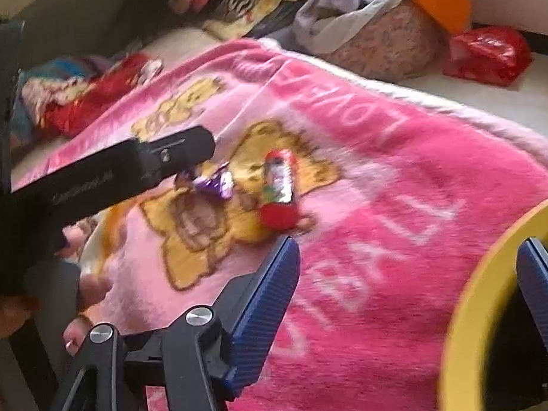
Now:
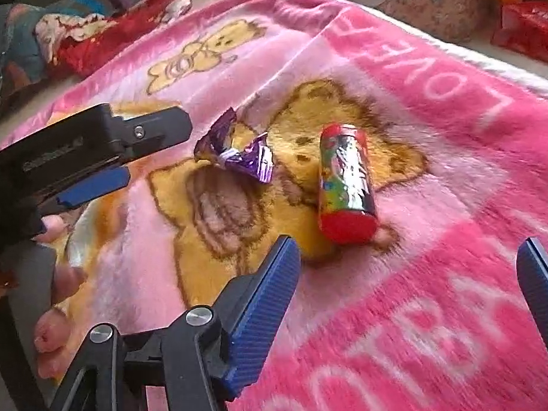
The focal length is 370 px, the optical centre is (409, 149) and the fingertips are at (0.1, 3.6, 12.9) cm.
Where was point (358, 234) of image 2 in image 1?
[286, 221]
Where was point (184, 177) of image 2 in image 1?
[168, 202]
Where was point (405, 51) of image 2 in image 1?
[330, 91]
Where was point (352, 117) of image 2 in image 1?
[288, 145]
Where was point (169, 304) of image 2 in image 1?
[159, 294]
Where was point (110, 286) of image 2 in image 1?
[113, 288]
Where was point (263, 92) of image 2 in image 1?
[224, 134]
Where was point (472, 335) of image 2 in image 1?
[361, 279]
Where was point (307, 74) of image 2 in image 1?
[257, 117]
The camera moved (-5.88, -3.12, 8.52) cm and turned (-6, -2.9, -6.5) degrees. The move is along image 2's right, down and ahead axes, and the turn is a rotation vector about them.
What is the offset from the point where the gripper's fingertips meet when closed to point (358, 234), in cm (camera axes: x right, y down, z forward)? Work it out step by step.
Match in image 1: (286, 221)
Lens distortion: small
With the camera's turn undone = (286, 221) rotated by (6, 2.9, 6.5) degrees = (303, 168)
Parallax in y = 168 - 234 = -66 px
Pixels from centre = 168 - 149 = 19 px
Depth = (focal length * move down - pixels from centre * move ahead) / parallax = (370 * (-3.12) - 19 * 8.52) / (-66) = (-1154.4 - 161.88) / (-66) = -1316.28 / (-66) = 19.9 cm
Right of the camera: about -2.8 cm
Down from the camera: about 4.7 cm
Offset = (right, down, depth) - fingertips = (-2.8, 4.7, 19.9) - (0.1, 3.6, 12.9) = (-2.9, 1.1, 7.0) cm
Between the fingers? no
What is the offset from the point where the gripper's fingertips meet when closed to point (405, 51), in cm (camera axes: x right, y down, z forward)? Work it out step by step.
Match in image 1: (330, 91)
Lens distortion: small
With the camera's turn undone = (330, 91) rotated by (6, 2.9, 6.5) degrees = (357, 44)
Parallax in x = 357 - 405 = -48 px
Pixels from centre = 357 - 409 = -52 px
Depth = (focal length * move right - pixels from centre * move ahead) / parallax = (370 * (-5.88) - (-52) * 8.52) / (-48) = (-2175.6 - (-443.04)) / (-48) = -1732.56 / (-48) = 36.1 cm
Right of the camera: about -0.4 cm
Down from the camera: about -9.9 cm
Offset = (right, down, depth) - fingertips = (-0.4, -9.9, 36.1) - (0.1, 3.6, 12.9) = (-0.5, -13.5, 23.2) cm
Between the fingers? no
